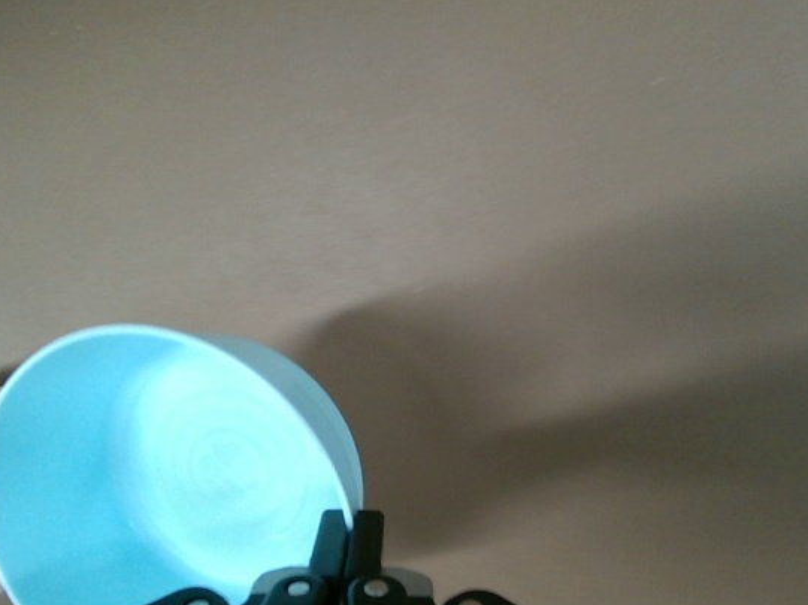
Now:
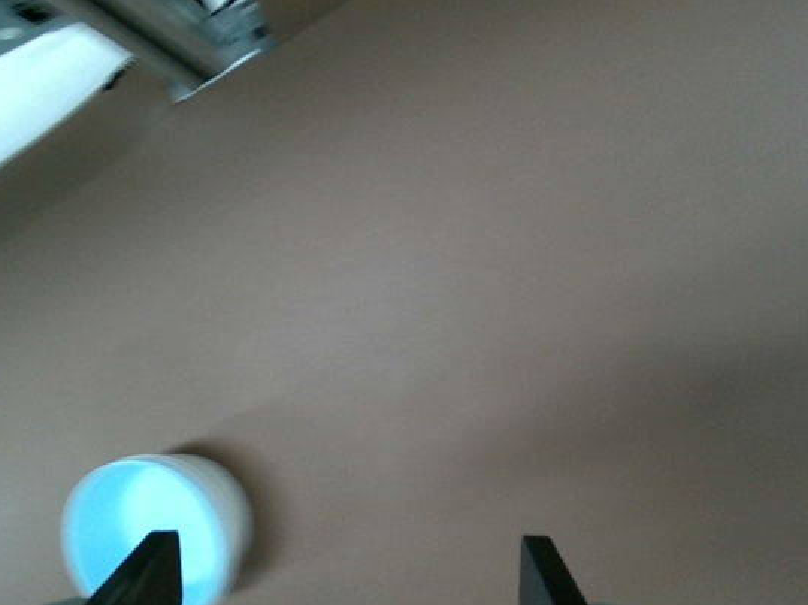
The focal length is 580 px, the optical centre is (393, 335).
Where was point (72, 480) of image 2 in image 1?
out of view
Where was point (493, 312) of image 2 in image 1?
[469, 257]
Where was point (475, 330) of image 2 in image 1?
[437, 281]
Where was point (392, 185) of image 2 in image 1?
[339, 25]
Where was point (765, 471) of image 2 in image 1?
out of view
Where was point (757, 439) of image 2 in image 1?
out of view
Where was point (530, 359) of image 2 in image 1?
[515, 339]
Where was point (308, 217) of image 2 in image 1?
[205, 62]
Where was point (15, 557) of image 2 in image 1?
out of view
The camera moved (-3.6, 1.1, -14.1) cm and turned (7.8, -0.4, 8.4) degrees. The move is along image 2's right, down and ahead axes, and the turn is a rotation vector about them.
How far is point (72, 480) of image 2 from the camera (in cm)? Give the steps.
In image 1: out of view, so can't triangulate
Depth by eye ~ 47.1 cm
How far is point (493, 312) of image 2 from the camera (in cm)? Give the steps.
In image 1: (469, 257)
Lens distortion: small
Corrected for the turn = (469, 257) rotated by (-7.8, 0.4, -8.4) degrees = (466, 326)
Shift in x = 466 - 493 = -27 px
Pixels from centre = 466 - 393 = 73 px
Depth = (focal length * move right - pixels from centre * move ahead) / shift = (580 * (-3.6) - 73 * (-14.1)) / (-27) = (-2088 - (-1029.3)) / (-27) = -1058.7 / (-27) = 39.2 cm
